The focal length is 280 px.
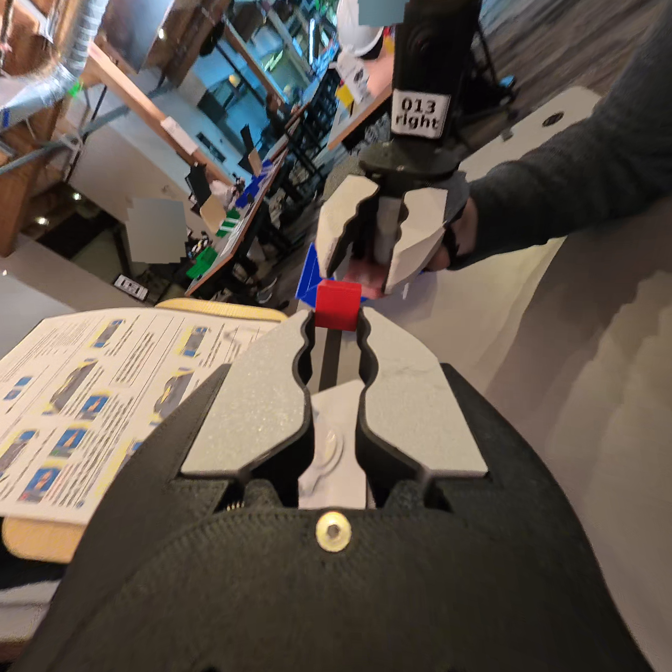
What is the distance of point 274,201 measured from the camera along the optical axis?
4553 millimetres

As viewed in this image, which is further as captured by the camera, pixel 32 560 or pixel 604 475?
pixel 32 560

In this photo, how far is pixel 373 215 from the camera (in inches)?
7.69

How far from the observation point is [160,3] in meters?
2.986

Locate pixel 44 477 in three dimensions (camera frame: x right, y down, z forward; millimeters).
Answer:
(-305, 148, 295)

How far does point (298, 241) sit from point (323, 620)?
3744mm

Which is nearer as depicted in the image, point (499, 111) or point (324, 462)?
point (324, 462)

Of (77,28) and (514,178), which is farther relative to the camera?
(77,28)

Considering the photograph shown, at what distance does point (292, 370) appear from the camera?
3.53 inches

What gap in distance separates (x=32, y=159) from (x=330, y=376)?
6246 millimetres

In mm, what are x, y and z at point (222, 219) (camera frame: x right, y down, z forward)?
(-1086, -1112, 2695)

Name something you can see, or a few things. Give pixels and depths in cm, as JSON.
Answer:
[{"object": "red cube", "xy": [337, 306], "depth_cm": 13.0}]

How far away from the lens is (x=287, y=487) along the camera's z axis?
40.4 centimetres

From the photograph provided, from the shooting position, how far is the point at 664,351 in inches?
10.65

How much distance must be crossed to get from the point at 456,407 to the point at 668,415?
0.313m

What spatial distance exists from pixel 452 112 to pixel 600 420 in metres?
0.307

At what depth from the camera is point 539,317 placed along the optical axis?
366mm

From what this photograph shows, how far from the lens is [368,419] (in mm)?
74
